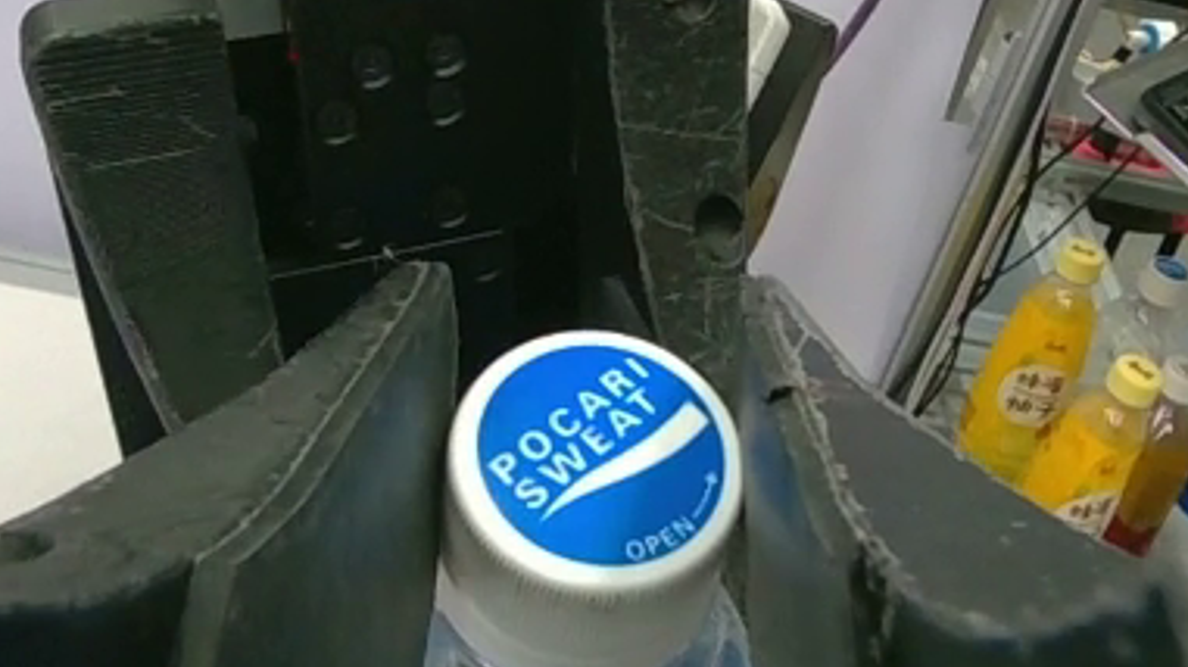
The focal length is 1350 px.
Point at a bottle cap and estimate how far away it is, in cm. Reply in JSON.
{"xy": [587, 437], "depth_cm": 12.9}
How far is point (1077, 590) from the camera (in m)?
0.068
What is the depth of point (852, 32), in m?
0.955
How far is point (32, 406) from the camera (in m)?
0.878
